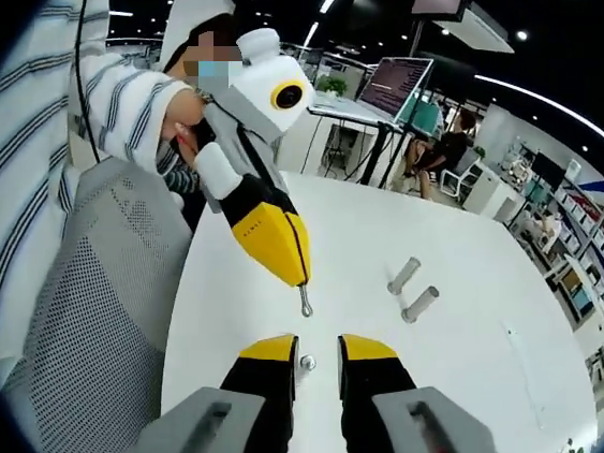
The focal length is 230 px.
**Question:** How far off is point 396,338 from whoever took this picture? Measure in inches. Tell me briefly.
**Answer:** Roughly 10.1 inches.

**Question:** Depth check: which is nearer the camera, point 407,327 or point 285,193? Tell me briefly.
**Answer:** Point 285,193, it seems.

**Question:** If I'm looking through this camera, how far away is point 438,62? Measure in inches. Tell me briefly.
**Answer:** Looks like 48.2 inches.

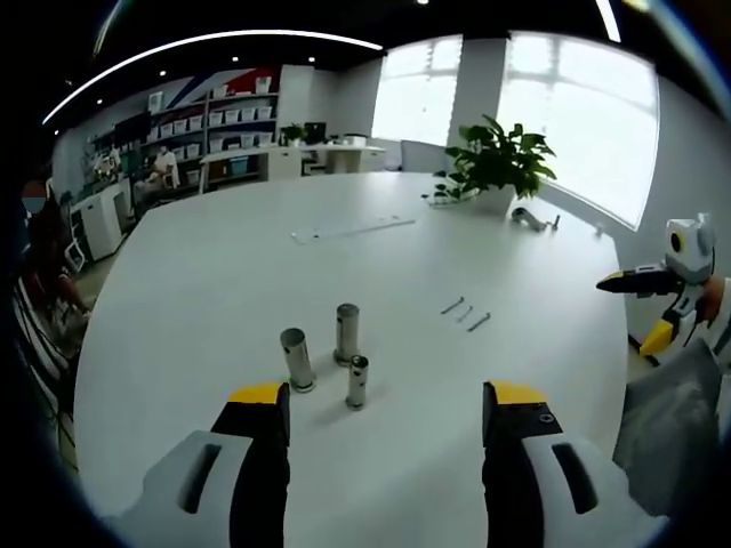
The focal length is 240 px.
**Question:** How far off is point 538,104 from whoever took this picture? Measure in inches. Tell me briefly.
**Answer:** Roughly 61.9 inches.

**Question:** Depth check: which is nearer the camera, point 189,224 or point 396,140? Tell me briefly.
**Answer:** Point 189,224, it seems.

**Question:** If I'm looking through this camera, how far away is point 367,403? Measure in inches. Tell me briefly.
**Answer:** Looks like 7.7 inches.

